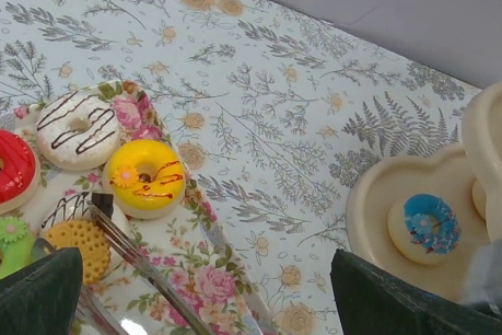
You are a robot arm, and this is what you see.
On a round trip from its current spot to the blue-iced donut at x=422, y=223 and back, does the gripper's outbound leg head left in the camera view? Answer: no
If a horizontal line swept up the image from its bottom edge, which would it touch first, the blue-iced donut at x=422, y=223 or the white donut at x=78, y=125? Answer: the blue-iced donut
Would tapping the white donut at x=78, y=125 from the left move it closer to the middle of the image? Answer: yes
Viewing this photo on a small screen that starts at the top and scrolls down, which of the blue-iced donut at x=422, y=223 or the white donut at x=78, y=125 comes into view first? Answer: the white donut
